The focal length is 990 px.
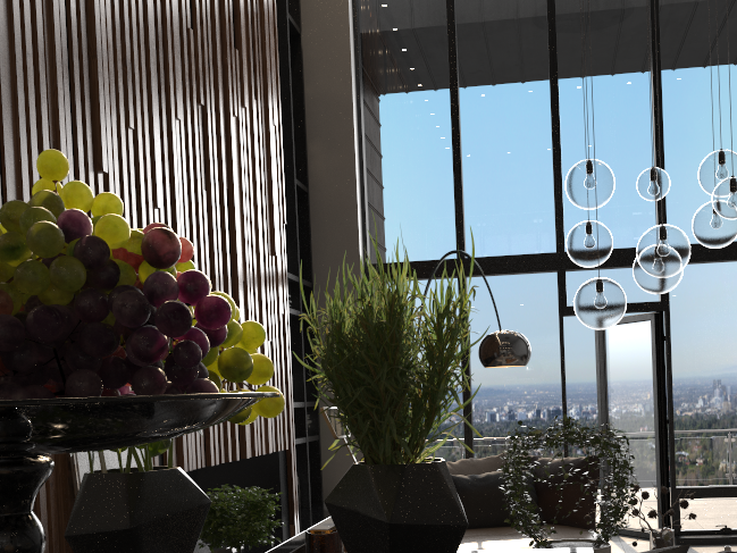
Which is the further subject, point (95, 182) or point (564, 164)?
point (564, 164)

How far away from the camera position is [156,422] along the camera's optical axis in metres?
0.58

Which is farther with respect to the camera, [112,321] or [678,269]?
[678,269]

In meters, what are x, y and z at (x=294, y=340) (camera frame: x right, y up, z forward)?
(-0.61, -0.53, 8.23)

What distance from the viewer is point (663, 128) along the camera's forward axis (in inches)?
339

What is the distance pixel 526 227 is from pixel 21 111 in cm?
562

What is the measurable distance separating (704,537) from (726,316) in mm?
1881

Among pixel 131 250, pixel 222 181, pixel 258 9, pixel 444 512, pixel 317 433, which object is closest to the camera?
pixel 131 250

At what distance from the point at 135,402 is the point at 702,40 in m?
8.85

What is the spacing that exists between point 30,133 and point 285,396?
3442 mm

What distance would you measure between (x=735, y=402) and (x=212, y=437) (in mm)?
4866

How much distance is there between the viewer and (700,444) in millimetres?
8242

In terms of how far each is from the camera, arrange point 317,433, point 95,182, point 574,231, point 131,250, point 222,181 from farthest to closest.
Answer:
1. point 317,433
2. point 222,181
3. point 574,231
4. point 95,182
5. point 131,250

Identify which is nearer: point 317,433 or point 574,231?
point 574,231

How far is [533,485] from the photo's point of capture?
676 cm

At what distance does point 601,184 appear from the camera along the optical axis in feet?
15.7

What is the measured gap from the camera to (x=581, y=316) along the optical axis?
4.49m

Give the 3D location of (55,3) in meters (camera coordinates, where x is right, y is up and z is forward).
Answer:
(-1.21, 1.04, 4.12)

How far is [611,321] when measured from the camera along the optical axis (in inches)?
176

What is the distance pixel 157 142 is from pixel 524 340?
236 cm

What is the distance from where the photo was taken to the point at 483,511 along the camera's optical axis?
21.7ft

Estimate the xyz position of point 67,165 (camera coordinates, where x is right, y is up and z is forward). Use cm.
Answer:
(-21, 8, 73)

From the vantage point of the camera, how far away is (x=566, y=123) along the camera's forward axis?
877 centimetres
